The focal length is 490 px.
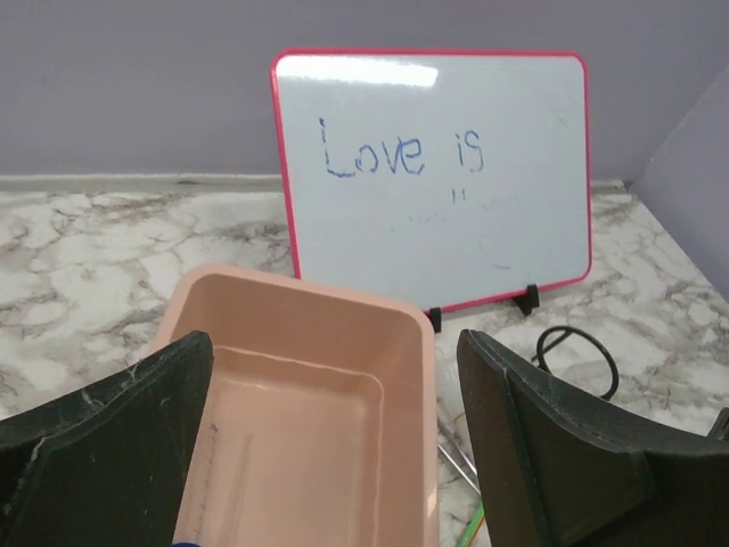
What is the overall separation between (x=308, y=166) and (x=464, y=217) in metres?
0.200

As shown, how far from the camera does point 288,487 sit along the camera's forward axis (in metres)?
0.444

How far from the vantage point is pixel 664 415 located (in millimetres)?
604

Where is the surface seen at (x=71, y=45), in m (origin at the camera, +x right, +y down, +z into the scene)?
(-0.315, -0.245, 0.524)

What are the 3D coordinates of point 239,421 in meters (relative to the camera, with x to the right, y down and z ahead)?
(-0.121, 0.143, 0.474)

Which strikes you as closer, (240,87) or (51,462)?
(51,462)

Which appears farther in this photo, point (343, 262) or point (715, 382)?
point (715, 382)

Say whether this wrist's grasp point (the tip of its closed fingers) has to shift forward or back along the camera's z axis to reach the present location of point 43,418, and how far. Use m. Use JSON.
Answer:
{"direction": "back", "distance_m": 0.068}

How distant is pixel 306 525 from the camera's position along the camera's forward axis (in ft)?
1.400

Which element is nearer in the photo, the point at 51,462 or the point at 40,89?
the point at 51,462

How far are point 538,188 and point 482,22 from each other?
225 mm

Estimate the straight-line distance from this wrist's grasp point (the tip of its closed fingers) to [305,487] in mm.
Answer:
349

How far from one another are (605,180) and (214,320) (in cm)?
81.6

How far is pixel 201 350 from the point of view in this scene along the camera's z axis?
13.5 centimetres

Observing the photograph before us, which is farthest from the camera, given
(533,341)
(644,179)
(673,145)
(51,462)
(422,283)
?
(644,179)

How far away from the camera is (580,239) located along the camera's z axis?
2.197ft

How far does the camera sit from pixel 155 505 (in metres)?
0.104

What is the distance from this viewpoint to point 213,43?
1.851 feet

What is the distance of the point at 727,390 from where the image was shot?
656 mm

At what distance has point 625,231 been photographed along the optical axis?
844 mm

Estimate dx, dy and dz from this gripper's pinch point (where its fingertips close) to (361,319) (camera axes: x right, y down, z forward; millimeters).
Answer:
(6, 20, 288)

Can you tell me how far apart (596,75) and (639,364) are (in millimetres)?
432

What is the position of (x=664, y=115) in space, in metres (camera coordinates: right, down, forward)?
(0.524, -0.275, 0.860)

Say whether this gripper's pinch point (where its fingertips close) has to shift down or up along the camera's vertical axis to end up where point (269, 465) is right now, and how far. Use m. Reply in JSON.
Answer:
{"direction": "down", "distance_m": 0.158}

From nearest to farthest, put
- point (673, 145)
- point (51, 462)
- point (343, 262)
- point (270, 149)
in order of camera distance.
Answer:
point (51, 462)
point (343, 262)
point (270, 149)
point (673, 145)

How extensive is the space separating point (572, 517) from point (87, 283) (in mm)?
572

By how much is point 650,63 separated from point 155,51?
0.713 meters
